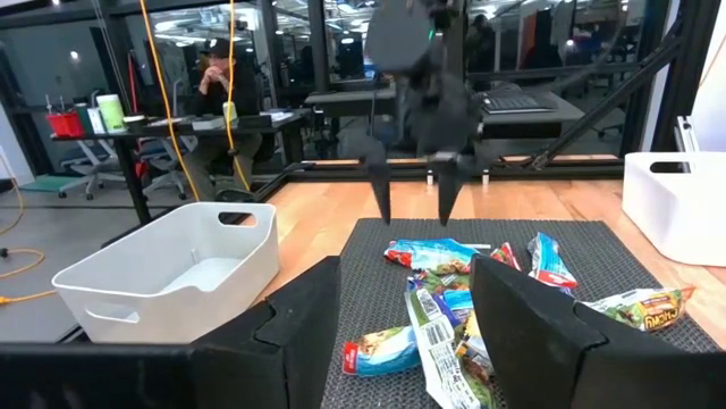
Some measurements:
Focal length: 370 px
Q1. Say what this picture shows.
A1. Colourful packaged items lie on a dark textured mat on a wooden work surface, with white bins on either side and black robot grippers in view.

Q2. For the log: distance between the point at x=707, y=94 and the bars @ x=455, y=297? [centimetres] Tell me briefly.
A2. Around 62.1 cm.

Q3. What distance is the bars @ x=455, y=297 from the camera at? [centimetres] Answer in a sentence.
A3. That's 35.5 cm.

Q4. how much further back is the point at x=68, y=71 compared to the point at x=421, y=389
[centimetres] Answer in a sentence.
A4. I'd say 318.8 cm.

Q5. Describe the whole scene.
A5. A wooden work surface holds a dark grey mat with a scattering of shiny, colourful packets, and a white bin sits on each side of it. Black gripper fingers reach in from the bottom of the view, and another dark, blurry robot gripper hangs above the mat. Behind, a person in a dark cap sits near a desk in a room with large dark windows, and orange cables hang on the left.

Q6. What's the distance from my viewpoint to the point at x=338, y=268? [centimetres] Answer in a sentence.
A6. I'd say 9.8 cm.

